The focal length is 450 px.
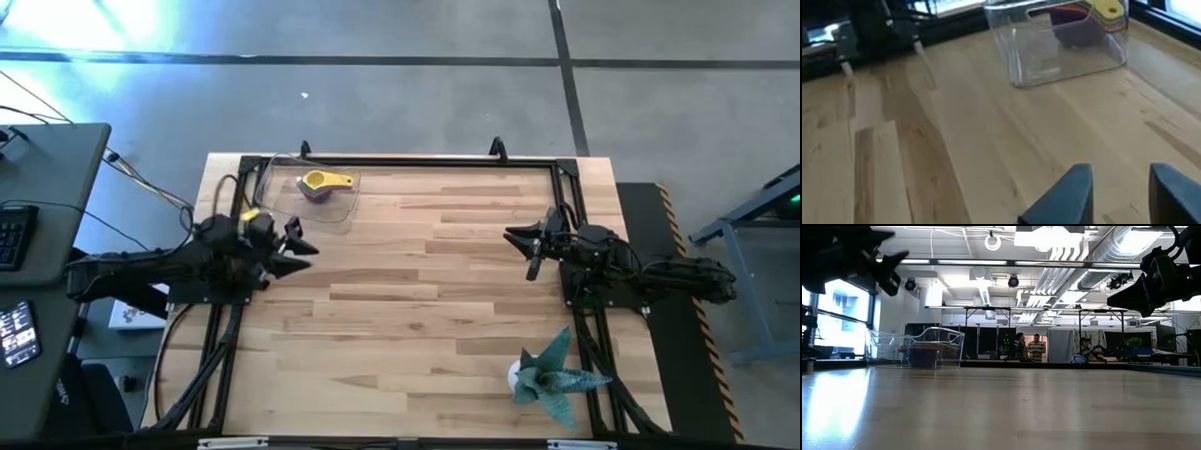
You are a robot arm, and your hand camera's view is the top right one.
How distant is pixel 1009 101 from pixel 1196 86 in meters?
0.208

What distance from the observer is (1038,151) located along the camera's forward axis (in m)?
0.421

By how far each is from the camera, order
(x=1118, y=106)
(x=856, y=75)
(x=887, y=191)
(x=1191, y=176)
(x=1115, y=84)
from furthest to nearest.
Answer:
(x=856, y=75) > (x=1115, y=84) > (x=1118, y=106) > (x=887, y=191) > (x=1191, y=176)

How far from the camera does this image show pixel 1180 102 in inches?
17.07

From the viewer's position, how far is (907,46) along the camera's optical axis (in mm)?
734

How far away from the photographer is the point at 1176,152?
36.9 cm

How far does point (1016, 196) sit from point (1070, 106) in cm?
14.6

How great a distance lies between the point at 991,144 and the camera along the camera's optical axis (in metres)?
0.453

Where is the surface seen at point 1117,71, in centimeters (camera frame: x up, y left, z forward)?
(4.9, -13.9, 52.5)

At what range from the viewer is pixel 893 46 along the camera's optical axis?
2.376 ft

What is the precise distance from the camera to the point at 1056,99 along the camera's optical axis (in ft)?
1.648

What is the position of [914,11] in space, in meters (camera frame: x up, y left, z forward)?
(0.165, 0.139, 0.774)

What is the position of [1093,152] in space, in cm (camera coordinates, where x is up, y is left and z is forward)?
(-3.7, -8.4, 40.0)

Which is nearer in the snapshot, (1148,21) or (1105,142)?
(1105,142)

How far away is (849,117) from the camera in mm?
581

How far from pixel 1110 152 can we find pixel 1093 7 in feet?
0.649

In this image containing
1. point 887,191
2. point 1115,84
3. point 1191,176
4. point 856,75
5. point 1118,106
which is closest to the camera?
point 1191,176

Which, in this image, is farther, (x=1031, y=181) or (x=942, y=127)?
(x=942, y=127)

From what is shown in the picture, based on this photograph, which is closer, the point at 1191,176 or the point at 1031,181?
the point at 1191,176

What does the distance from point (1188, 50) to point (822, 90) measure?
0.503 m

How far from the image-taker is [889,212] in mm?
399

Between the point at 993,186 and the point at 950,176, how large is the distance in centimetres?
4.8

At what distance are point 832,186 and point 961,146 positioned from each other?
4.82 inches
